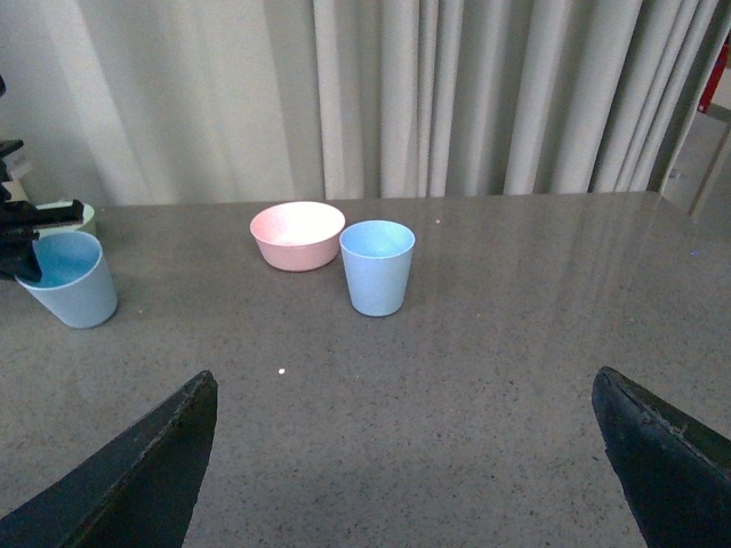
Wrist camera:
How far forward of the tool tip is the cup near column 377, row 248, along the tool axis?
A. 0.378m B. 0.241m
A
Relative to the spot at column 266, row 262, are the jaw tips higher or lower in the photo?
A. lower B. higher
A
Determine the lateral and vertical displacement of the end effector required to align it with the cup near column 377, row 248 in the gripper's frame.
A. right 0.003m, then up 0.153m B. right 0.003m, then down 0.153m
B
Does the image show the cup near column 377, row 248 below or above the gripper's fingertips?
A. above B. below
A
